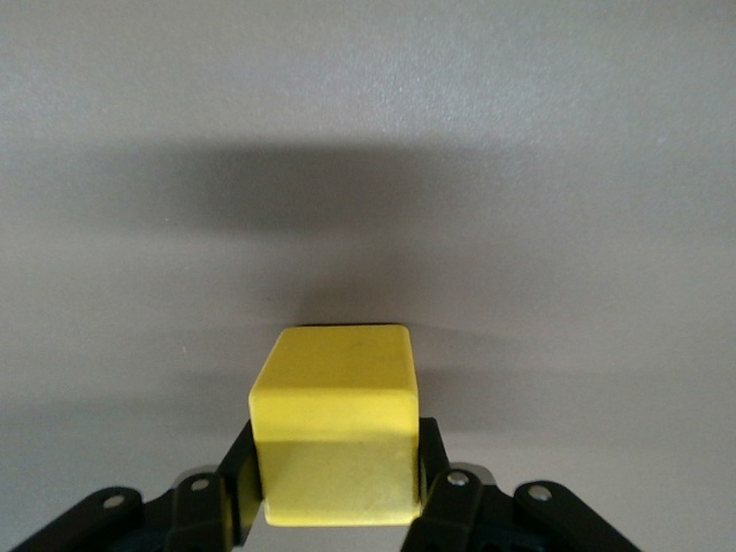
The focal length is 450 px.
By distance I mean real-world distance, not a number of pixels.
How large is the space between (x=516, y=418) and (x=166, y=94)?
0.598ft

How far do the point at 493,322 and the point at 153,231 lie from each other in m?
0.135

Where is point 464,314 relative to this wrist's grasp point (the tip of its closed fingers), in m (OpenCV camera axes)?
(0.047, -0.046, 0.009)

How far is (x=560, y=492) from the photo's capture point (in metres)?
0.106

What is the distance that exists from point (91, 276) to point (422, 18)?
6.10 inches

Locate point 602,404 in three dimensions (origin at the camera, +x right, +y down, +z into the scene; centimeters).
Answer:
(9.5, 5.2, 18.1)

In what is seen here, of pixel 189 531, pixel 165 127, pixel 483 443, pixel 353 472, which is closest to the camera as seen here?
pixel 189 531

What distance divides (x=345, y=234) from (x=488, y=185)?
54 mm

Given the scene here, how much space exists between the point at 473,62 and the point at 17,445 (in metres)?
0.247

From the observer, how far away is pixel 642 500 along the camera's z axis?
0.636ft

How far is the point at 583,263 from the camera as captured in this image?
0.542 ft

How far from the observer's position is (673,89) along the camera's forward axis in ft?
0.483

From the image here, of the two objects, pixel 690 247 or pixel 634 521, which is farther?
pixel 634 521

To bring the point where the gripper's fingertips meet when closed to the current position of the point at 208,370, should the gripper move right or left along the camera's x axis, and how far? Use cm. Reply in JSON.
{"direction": "left", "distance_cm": 5.6}

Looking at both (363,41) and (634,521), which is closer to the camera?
(363,41)

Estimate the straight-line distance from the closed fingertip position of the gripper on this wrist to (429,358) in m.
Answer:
0.046

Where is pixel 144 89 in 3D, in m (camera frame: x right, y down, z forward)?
(-0.079, -0.066, 0.153)

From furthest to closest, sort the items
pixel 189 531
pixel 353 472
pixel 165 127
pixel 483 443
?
1. pixel 483 443
2. pixel 165 127
3. pixel 353 472
4. pixel 189 531

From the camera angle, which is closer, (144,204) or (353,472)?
(353,472)

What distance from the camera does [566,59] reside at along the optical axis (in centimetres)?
14.6

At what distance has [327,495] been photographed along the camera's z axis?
0.136 metres

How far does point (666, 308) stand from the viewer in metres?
0.169

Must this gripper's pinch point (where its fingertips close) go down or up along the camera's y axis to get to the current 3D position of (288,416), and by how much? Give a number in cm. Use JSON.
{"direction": "up", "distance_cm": 1.9}

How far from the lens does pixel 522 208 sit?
16.0 cm

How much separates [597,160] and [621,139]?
0.010m

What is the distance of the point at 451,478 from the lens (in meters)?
0.115

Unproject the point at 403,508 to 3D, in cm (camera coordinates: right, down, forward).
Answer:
(1.0, 7.1, 13.6)
